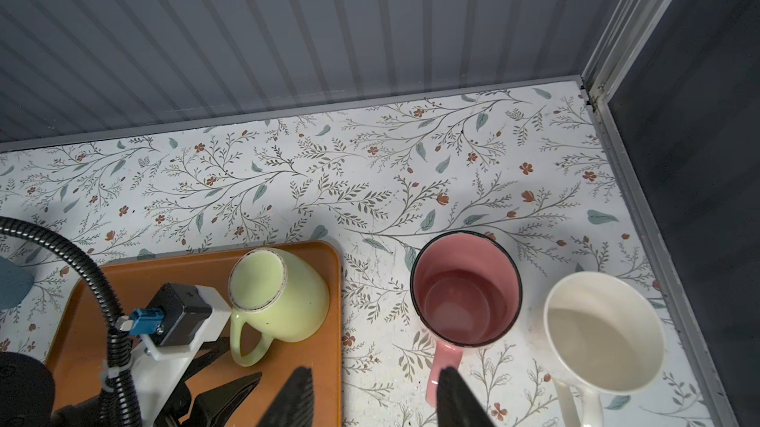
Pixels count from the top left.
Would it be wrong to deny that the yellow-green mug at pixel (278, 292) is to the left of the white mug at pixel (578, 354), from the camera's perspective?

Yes.

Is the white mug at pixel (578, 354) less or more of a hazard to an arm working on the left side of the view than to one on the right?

Less.

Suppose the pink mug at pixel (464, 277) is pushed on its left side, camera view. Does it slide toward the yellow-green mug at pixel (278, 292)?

No.

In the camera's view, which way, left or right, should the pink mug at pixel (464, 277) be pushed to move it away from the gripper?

Right.

